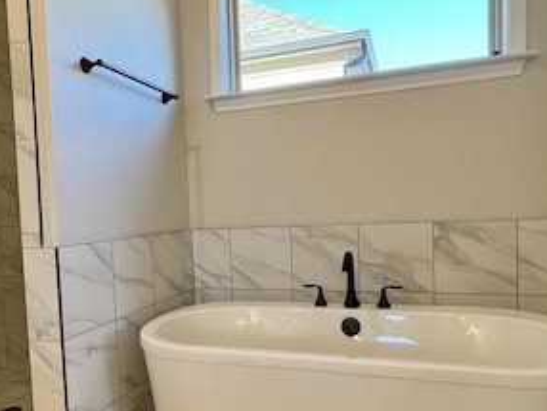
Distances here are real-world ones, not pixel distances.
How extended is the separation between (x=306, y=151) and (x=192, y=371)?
1178 millimetres

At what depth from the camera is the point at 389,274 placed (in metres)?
2.18

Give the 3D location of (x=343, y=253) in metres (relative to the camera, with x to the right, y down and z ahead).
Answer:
(0.29, 0.23, 2.23)

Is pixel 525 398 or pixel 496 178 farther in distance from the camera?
pixel 496 178

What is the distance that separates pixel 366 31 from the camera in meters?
2.36

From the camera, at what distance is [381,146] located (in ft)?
7.25

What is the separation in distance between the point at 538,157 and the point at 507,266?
17.3 inches

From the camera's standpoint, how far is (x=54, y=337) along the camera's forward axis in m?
1.45

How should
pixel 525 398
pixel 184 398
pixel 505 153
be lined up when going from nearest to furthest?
pixel 525 398 → pixel 184 398 → pixel 505 153

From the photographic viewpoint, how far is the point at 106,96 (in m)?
1.76

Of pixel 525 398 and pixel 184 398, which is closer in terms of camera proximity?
pixel 525 398

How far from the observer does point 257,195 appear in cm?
233

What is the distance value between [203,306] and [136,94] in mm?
934

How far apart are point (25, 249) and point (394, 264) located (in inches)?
59.2

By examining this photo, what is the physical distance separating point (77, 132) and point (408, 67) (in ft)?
4.52

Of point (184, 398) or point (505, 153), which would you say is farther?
point (505, 153)

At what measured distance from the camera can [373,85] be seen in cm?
220

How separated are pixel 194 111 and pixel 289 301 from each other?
3.39 ft

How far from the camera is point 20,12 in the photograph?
4.83 ft

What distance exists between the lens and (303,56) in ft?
7.95

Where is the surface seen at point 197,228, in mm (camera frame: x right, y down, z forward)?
(-404, 126, 2404)

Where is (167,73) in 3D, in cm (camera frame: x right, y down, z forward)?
(-52, -61, 226)

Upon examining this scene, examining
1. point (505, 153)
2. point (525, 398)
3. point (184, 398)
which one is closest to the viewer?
point (525, 398)
